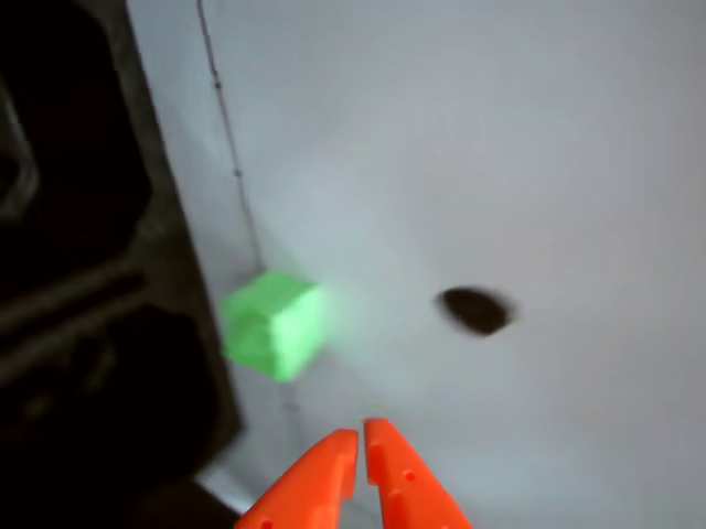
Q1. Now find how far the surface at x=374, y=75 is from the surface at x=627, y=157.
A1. 6.2 centimeters

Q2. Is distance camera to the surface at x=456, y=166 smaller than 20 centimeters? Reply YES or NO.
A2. YES

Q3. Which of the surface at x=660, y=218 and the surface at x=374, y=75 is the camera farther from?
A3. The surface at x=374, y=75

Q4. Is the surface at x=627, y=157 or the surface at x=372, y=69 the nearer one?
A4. The surface at x=627, y=157

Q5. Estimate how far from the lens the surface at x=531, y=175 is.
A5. 9.1 centimeters

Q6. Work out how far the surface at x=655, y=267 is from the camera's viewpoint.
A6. 8.5 centimeters

